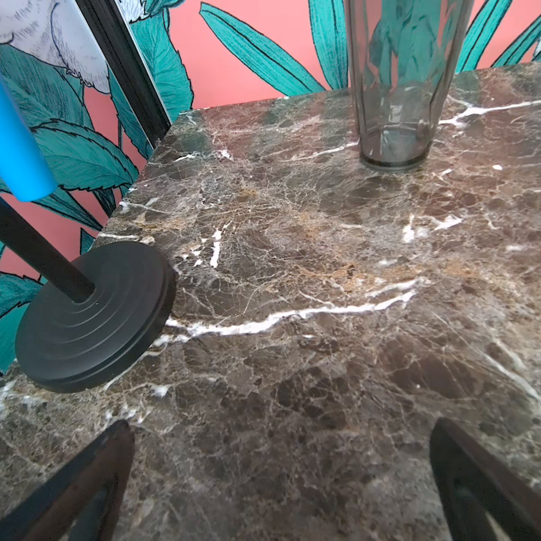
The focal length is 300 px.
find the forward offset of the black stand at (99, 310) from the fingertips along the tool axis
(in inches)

roughly 4.4 inches

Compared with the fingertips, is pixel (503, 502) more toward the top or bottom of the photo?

bottom

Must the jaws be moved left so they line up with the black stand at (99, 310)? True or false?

true

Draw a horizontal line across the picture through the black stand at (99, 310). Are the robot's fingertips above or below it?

below

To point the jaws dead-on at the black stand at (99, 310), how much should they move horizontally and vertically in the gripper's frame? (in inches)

left: 4.7 inches; down: 1.3 inches

